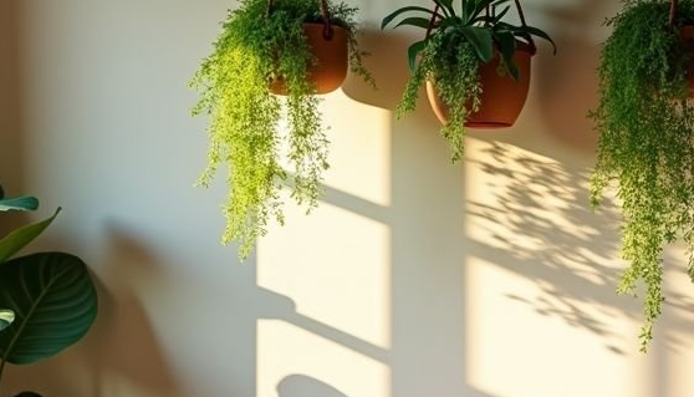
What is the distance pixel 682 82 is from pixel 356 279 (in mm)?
1081

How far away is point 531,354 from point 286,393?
29.1 inches

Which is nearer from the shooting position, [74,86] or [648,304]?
[648,304]

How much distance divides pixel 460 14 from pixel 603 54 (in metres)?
0.45

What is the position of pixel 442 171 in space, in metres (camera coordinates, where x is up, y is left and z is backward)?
(0.07, -0.25, -3.92)

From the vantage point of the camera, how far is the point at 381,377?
3964 millimetres

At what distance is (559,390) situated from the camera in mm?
3729

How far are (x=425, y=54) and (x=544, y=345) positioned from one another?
800 millimetres

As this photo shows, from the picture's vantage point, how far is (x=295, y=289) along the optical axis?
4102 mm

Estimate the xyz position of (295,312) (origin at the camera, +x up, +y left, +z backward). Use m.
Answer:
(-0.32, 0.14, -4.10)

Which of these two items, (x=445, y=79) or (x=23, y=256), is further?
(x=23, y=256)

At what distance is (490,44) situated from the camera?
3535 millimetres

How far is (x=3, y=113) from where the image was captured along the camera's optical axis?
459cm

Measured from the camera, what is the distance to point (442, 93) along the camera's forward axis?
3637 mm

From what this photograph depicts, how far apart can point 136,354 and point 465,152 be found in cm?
117

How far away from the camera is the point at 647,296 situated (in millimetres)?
3612

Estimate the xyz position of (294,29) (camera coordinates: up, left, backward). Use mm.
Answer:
(428, 132, -3801)

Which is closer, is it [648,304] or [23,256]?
[648,304]

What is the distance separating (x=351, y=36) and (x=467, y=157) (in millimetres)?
449

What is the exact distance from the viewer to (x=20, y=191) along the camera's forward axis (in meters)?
4.54

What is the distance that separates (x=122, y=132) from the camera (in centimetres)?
439
